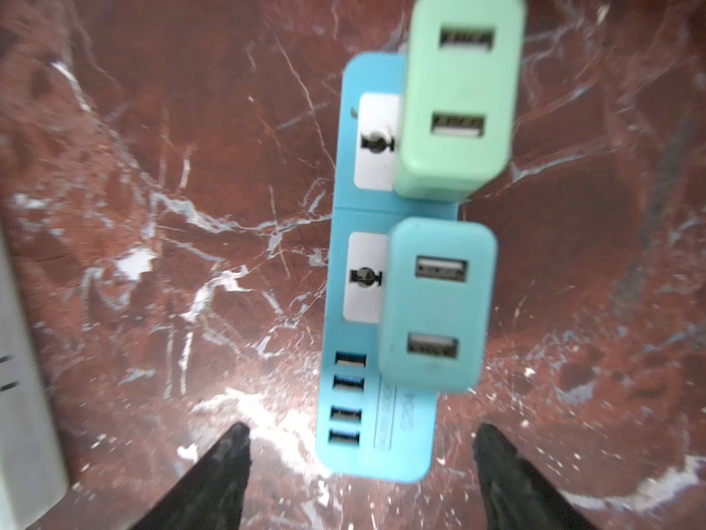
the blue strip at <368, 211> in-plane fingertip correction	right 0.5 centimeters, up 5.3 centimeters
claw tip to the green plug at <457, 96> distance	9.4 centimeters
TCP to the blue strip at <368, 211> along tool axis	5.3 centimeters
hand move to the teal plug at <436, 305>	right 2.0 centimeters, up 4.7 centimeters, back 0.0 centimeters
